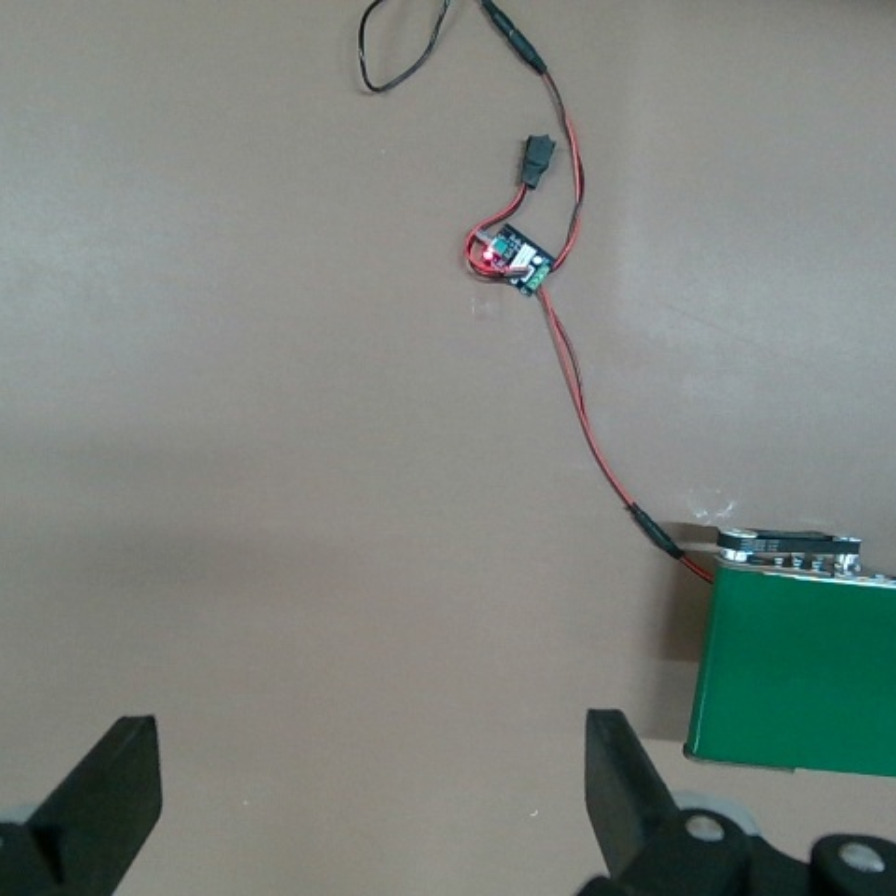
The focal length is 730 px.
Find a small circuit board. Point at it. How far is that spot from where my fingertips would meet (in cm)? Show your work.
Where the fingertips would meet: pixel (376, 729), depth ≈ 16.4 cm
Small circuit board: pixel (514, 252), depth ≈ 55.7 cm
Forward = object depth - fingertip depth = 55.7 - 16.4 = 39.3 cm
Right of the fingertips ≈ 8.1 cm
Down from the fingertips ≈ -21.9 cm
Straight-line distance = sqrt(forward^2 + right^2 + down^2) = sqrt(39.3^2 + 8.1^2 + (-21.9)^2) = 45.7 cm
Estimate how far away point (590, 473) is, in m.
0.59
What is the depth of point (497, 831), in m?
0.63
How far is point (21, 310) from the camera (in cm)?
57.1
